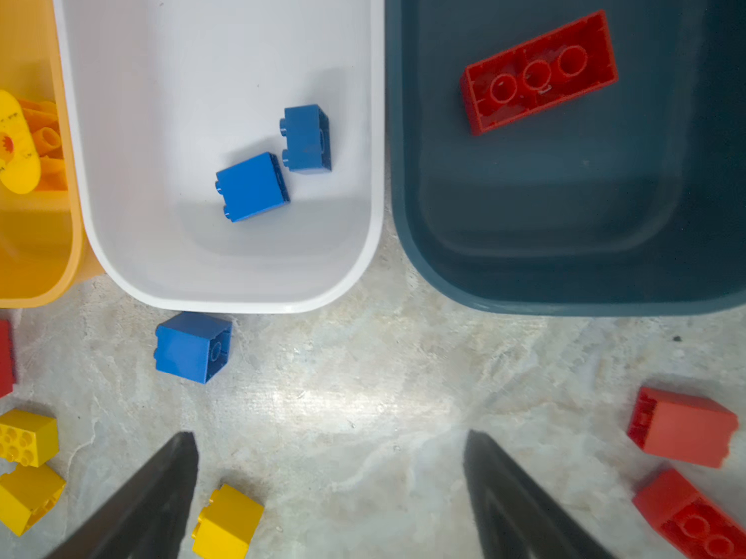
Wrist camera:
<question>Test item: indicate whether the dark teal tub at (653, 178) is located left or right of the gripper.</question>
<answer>Right.</answer>
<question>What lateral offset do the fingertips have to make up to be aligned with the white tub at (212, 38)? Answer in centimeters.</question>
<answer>Left by 7.3 centimeters.</answer>
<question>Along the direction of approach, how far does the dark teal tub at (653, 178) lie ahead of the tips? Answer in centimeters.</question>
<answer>Approximately 11.7 centimeters.</answer>
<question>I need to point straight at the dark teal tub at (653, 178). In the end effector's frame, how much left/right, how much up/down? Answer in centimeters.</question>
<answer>Right by 17.7 centimeters and up by 4.3 centimeters.</answer>
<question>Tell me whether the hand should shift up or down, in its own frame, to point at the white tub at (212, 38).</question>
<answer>Up.</answer>
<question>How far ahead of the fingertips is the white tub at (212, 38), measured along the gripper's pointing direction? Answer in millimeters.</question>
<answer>Approximately 195 millimeters.</answer>
